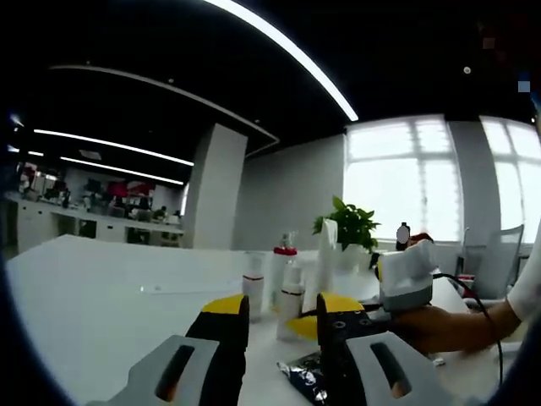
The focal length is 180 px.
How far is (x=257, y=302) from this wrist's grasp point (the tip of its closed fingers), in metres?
0.180

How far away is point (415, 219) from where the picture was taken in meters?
1.672

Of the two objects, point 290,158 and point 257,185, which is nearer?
point 290,158

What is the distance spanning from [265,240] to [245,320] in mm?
3157

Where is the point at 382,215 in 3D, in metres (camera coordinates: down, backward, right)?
(0.027, -1.967, 1.299)

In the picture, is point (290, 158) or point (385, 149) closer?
point (385, 149)

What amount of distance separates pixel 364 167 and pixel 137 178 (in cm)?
523.0

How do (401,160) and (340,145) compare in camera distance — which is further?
(340,145)

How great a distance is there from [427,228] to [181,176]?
5.479 m

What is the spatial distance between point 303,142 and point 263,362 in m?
3.219

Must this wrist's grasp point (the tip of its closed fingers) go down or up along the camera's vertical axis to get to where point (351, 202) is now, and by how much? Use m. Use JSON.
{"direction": "up", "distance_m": 0.193}

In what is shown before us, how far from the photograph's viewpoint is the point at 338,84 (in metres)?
1.793

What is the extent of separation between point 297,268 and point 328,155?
105.98 inches

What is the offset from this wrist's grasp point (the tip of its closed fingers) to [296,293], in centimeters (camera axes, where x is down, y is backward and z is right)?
(5.6, -9.6, 2.6)

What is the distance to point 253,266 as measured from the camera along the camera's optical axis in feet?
0.906

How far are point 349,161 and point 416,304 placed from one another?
2559 mm

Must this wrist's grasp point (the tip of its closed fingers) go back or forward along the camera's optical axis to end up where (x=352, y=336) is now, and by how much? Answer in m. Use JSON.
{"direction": "back", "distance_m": 0.068}

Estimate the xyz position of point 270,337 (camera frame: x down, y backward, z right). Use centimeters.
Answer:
(18.5, -22.1, -1.1)

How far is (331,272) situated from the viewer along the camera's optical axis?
0.907 ft

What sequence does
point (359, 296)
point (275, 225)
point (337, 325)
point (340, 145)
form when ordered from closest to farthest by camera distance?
point (337, 325) → point (359, 296) → point (340, 145) → point (275, 225)

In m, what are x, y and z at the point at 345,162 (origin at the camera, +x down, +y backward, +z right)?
(-0.733, -2.413, 0.976)

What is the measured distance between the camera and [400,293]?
14.0 cm

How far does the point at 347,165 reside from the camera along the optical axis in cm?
240.1

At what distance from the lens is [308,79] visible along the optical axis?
1.797 metres

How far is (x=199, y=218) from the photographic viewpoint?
250.1 cm

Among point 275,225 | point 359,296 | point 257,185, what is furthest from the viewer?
point 257,185

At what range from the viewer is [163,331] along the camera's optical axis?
0.545 feet
